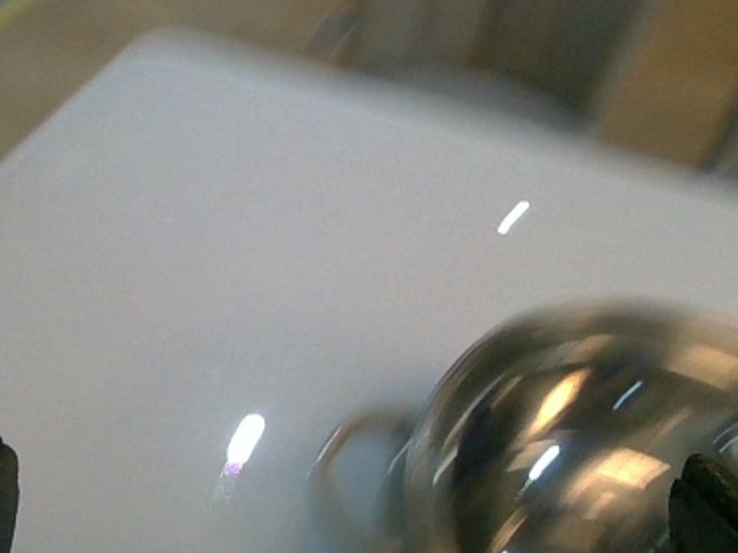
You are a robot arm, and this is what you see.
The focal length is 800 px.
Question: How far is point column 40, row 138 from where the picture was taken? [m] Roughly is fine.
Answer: Approximately 0.67 m.

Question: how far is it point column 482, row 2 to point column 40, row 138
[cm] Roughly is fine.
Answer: Approximately 93 cm.

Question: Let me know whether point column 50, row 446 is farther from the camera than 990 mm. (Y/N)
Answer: N.

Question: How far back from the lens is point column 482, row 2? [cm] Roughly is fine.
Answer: Approximately 140 cm.

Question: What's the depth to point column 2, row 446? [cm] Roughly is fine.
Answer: Approximately 9 cm.

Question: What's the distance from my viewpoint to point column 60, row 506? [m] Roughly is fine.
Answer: Approximately 0.42 m.

